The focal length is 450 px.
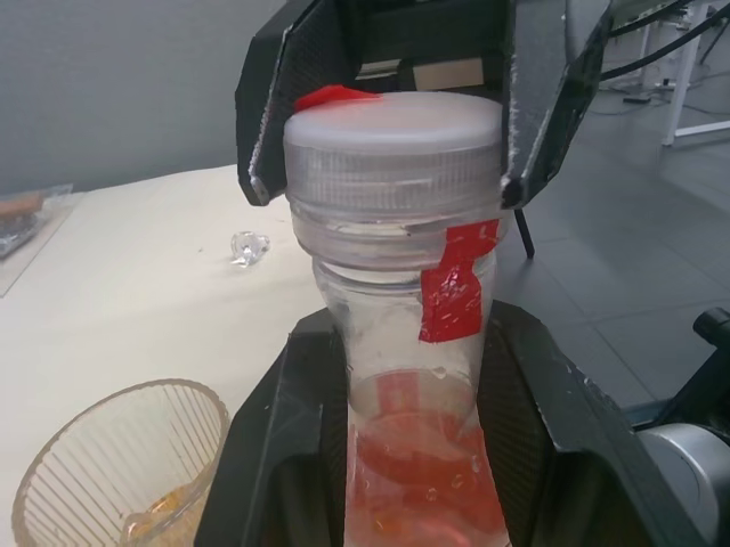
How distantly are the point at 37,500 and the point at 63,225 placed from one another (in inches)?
19.99

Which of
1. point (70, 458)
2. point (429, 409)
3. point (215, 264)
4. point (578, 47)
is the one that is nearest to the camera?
point (578, 47)

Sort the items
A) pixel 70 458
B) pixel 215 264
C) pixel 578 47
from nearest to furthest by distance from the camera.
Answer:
pixel 578 47, pixel 70 458, pixel 215 264

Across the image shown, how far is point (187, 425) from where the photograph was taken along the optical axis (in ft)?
0.616

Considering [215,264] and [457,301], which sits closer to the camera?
[457,301]

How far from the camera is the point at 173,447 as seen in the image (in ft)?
0.624

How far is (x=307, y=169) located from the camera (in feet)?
0.219

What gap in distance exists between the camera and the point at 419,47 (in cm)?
11.7

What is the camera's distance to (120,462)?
170mm

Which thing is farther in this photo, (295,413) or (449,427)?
(449,427)

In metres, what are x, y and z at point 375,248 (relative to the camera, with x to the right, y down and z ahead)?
(0.001, -0.003, 0.067)

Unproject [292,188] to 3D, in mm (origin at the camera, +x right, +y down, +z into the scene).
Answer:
(-12, -13, 71)

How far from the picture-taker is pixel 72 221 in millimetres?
562

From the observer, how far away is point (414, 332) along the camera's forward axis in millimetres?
77

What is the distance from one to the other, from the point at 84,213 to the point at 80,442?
51.4 cm

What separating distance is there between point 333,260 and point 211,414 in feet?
0.419

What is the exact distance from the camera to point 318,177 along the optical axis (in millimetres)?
66

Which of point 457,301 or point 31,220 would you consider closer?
point 457,301

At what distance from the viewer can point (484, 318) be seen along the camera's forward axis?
0.073 metres

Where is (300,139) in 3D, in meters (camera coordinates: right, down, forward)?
(-0.010, -0.019, 0.067)

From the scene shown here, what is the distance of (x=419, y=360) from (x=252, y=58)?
2.41 inches

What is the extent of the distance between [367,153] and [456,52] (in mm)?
73

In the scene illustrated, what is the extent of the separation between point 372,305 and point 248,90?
0.042 meters
